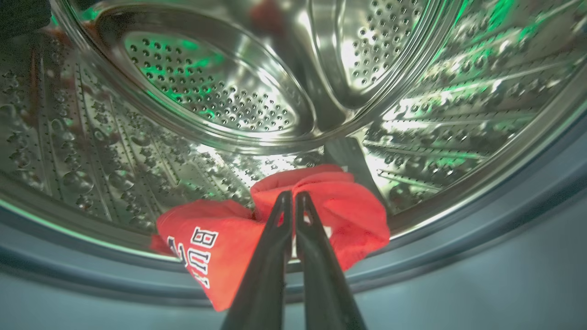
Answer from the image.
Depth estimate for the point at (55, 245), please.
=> 13.6 cm.
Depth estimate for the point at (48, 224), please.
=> 13.8 cm.
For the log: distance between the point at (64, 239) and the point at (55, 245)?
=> 0.6 cm.
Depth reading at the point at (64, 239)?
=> 14.0 cm.
